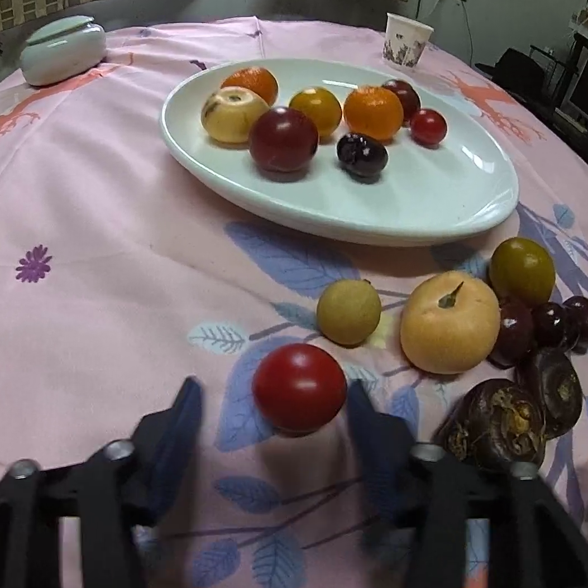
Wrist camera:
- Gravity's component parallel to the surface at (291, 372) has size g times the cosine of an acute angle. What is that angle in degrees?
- About 87 degrees
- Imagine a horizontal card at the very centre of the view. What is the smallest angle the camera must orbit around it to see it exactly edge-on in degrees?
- About 53 degrees
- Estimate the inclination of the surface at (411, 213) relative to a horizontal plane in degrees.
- About 2 degrees
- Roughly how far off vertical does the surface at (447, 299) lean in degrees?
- About 66 degrees
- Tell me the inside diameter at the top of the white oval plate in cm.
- About 25 cm
